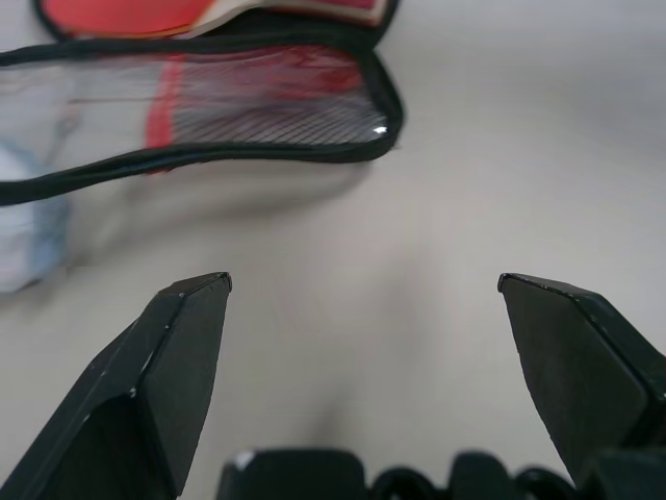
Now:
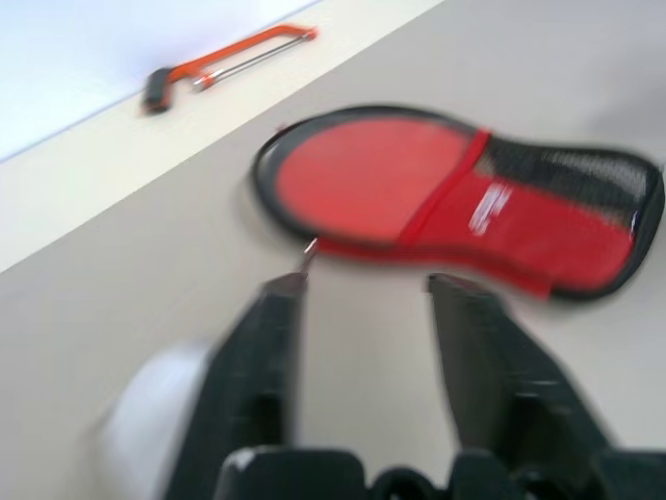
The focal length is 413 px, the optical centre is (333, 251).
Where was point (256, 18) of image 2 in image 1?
out of view
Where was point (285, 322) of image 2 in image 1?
on the gripper
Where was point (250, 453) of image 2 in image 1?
on the gripper
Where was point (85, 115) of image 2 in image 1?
out of view
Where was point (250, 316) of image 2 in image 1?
on the gripper
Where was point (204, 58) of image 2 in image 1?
out of view
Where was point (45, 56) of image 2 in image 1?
out of view
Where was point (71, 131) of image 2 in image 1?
out of view
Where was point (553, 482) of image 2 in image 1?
on the gripper
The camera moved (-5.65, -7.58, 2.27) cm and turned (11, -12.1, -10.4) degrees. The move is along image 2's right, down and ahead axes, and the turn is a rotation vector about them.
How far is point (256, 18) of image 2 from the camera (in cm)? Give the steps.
Match in image 1: out of view, so can't triangulate
Estimated depth ~ 51.3 cm
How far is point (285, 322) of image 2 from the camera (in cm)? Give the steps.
Match in image 1: it moves with the camera, so can't triangulate
Estimated depth ~ 7.5 cm
